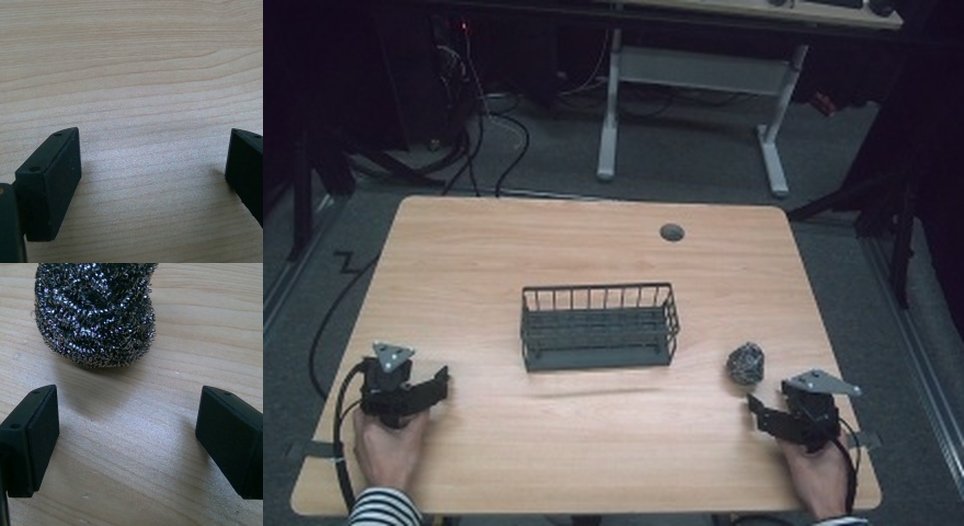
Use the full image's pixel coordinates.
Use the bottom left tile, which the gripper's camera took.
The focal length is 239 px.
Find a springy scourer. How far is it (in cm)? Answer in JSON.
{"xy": [94, 312], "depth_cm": 8.9}
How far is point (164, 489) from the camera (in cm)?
9.8
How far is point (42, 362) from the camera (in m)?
0.127
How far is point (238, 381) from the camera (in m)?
0.122
